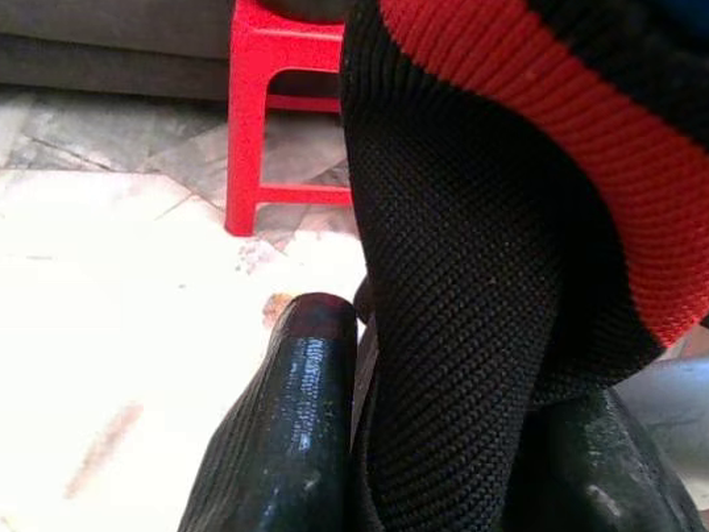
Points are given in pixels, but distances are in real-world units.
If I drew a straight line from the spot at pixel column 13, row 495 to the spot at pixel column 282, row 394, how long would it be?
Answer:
91.9 cm
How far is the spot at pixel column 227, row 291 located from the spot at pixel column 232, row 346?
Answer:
12.5 cm
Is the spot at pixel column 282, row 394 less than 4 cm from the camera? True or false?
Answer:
false
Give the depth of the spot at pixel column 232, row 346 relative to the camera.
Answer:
97.0 cm
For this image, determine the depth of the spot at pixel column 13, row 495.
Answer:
77.7 cm
